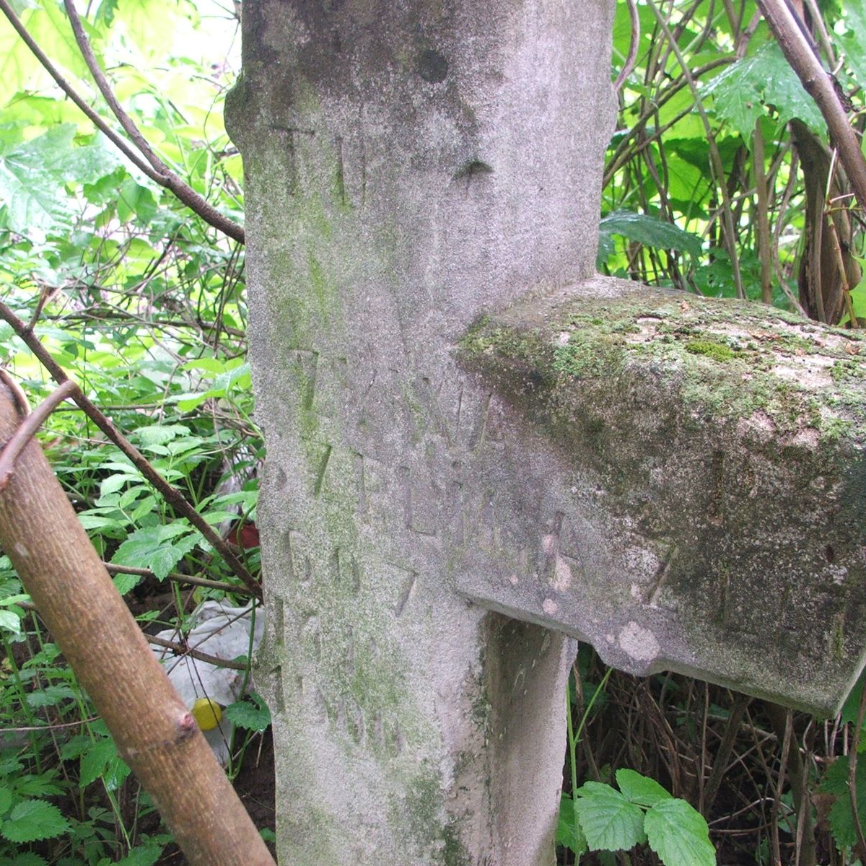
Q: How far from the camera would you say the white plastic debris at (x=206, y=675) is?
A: Around 1.795 metres
